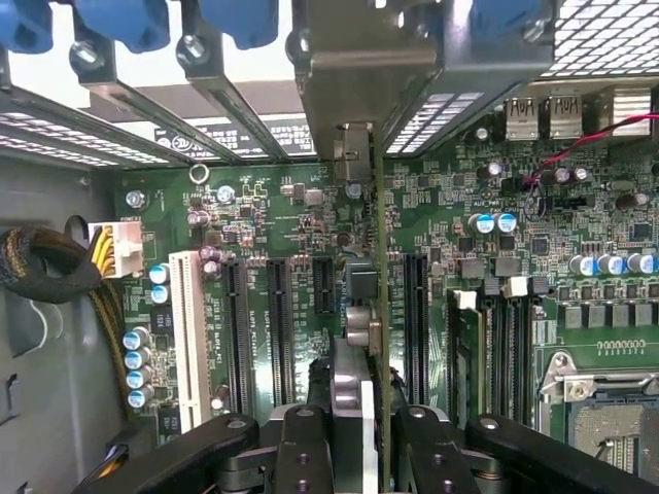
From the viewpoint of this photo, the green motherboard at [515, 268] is 0.18 metres away.
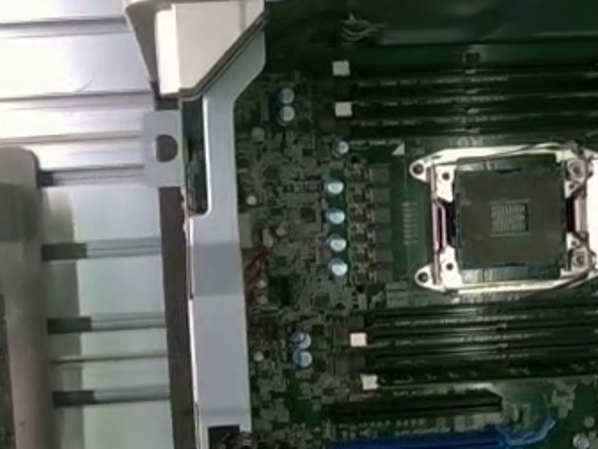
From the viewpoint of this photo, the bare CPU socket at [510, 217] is 0.37 metres away.
